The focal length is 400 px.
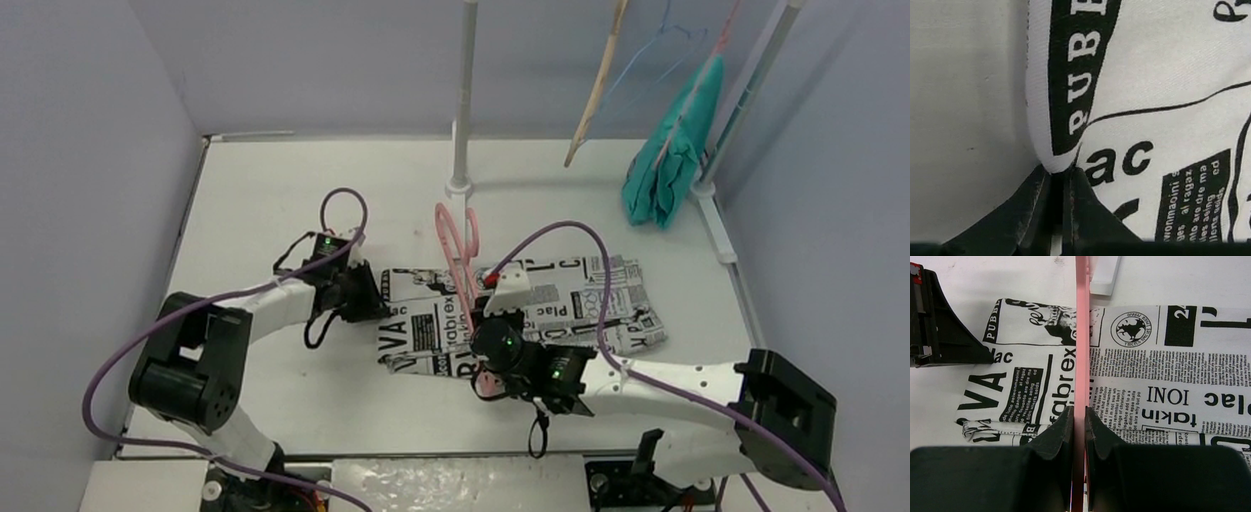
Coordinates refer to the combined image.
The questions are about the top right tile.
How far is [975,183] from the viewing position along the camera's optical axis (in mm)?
133

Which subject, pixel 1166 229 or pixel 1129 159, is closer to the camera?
pixel 1129 159

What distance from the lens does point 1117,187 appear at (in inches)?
6.02

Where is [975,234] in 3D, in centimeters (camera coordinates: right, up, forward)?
(-2.2, -2.2, 8.3)

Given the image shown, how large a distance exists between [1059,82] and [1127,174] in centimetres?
5.1

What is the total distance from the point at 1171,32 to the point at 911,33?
81 mm

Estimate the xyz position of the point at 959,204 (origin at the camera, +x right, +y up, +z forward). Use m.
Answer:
(-0.041, -0.026, 0.133)

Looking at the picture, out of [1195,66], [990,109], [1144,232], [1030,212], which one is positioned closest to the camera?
[1030,212]

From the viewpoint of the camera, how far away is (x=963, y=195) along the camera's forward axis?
13.3 centimetres

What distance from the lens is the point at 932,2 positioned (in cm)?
10.2

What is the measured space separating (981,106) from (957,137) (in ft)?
0.042

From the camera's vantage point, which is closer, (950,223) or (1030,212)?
(1030,212)

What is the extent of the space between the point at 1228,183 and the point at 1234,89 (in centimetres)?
4.8

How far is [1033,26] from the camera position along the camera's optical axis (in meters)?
0.112

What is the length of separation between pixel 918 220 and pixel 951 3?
0.070m

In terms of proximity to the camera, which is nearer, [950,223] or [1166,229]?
[950,223]

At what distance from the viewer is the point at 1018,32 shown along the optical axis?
114 millimetres

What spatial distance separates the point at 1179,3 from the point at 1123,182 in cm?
6.7

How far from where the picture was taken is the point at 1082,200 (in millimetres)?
108

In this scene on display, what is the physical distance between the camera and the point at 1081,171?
135 millimetres

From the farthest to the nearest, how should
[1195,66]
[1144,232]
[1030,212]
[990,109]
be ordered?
[1144,232] → [1195,66] → [990,109] → [1030,212]

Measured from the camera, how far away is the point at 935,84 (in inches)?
4.43

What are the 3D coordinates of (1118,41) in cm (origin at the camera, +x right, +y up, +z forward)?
(1.2, 2.7, 12.5)
